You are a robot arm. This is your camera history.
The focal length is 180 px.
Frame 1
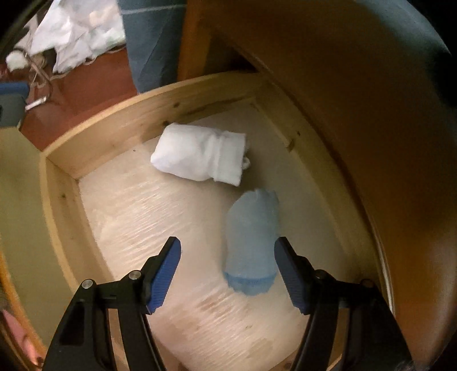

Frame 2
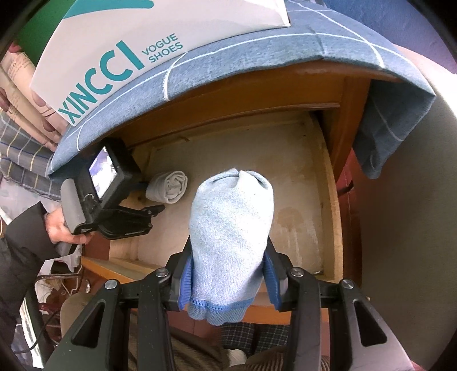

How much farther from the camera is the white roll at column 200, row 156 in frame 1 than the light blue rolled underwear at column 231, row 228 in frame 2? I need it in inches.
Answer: 3 inches
